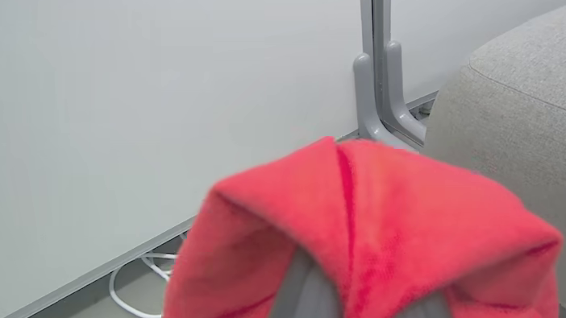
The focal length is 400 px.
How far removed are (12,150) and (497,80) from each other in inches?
22.50

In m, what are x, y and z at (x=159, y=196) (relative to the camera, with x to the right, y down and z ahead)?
(-0.183, 0.055, 0.653)

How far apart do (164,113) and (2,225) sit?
9.37 inches

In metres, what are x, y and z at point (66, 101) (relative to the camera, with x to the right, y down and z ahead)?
(-0.255, -0.071, 0.527)

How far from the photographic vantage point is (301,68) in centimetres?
66.7

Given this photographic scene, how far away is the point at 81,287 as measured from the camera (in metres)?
0.663

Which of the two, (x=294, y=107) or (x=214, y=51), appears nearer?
(x=214, y=51)

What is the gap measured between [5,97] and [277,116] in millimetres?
356

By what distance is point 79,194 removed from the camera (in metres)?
0.592

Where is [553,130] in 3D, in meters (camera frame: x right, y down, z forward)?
(0.263, -0.027, 0.340)

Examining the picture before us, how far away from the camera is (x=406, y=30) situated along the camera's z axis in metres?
0.746

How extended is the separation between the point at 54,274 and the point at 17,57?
1.030 feet

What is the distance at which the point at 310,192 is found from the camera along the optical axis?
0.083 meters

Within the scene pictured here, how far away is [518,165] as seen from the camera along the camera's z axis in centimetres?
37.9

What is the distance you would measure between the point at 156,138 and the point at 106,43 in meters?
0.146

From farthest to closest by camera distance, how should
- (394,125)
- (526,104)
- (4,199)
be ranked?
1. (394,125)
2. (4,199)
3. (526,104)

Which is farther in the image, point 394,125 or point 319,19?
point 394,125

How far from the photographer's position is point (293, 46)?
63.7 centimetres

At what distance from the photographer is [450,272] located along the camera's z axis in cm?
6.5

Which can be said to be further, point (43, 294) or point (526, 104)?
point (43, 294)

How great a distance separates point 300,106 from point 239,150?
0.424ft

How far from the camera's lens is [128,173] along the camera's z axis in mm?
611

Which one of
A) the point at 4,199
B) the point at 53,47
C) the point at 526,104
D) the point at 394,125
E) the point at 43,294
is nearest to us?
the point at 526,104
